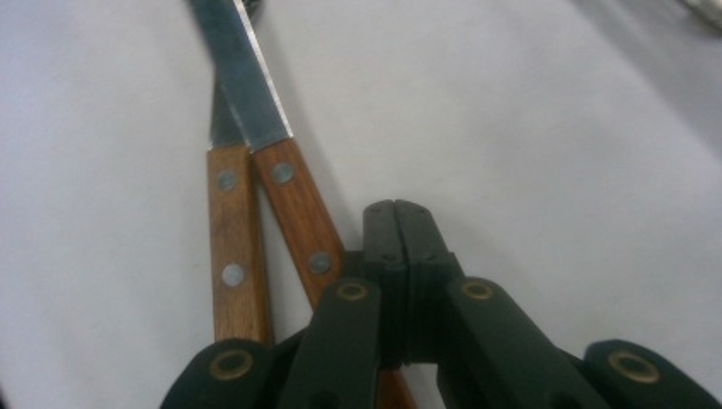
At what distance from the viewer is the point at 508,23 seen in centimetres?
12.3

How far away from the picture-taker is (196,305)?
11.5cm

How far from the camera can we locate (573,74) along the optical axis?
0.12m

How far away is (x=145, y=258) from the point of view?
11.8cm

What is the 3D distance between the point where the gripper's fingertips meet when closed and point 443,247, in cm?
3.5

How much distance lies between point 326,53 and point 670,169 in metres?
0.11

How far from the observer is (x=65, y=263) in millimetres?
120

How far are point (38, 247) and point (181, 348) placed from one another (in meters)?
0.06

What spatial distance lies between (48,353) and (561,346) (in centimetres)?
15.6

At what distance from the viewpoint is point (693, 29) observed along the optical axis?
118 millimetres

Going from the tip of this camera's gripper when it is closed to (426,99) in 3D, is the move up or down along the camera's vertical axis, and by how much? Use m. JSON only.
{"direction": "up", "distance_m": 0.041}

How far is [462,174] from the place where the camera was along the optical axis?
116mm

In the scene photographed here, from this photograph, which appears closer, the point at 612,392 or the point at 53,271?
the point at 612,392

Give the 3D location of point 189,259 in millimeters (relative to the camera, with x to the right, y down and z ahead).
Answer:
(-54, 18, 117)

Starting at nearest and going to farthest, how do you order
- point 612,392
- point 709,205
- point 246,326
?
point 612,392 < point 246,326 < point 709,205

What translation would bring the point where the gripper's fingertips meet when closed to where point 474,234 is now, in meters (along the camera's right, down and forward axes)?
(0.026, 0.002, 0.000)

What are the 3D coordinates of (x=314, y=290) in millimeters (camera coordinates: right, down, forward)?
(-11, 20, 88)

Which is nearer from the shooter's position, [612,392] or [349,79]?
[612,392]

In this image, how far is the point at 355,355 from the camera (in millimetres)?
52

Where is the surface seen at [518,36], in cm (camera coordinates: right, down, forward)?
(5.2, -5.6, 12.2)

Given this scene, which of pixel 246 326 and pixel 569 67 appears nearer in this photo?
pixel 246 326

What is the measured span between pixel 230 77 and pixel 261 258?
0.167 feet

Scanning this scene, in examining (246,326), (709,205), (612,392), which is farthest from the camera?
(709,205)

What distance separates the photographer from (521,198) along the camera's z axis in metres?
0.11

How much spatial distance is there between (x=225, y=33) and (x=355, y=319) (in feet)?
0.28

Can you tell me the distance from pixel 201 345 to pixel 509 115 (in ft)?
0.39

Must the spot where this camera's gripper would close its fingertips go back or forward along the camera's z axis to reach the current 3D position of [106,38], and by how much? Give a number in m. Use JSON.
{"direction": "forward", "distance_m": 0.021}
